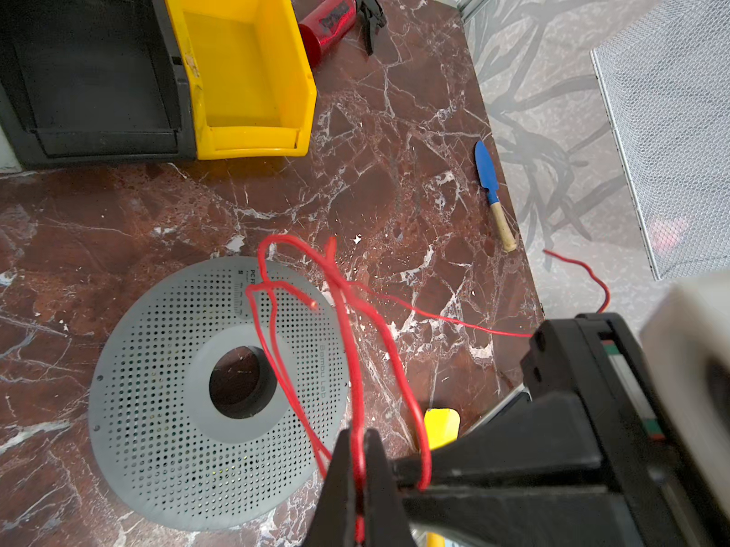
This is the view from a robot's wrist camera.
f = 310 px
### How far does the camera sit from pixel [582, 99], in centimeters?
The camera is 58.1 centimeters from pixel [582, 99].

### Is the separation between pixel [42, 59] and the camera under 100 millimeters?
No.

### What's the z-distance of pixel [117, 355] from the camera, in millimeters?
Depth: 212 millimeters.

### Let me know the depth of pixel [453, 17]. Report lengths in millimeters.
It's 632 millimeters away.

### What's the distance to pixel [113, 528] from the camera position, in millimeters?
Maybe 247 millimeters.

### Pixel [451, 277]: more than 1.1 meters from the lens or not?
No.

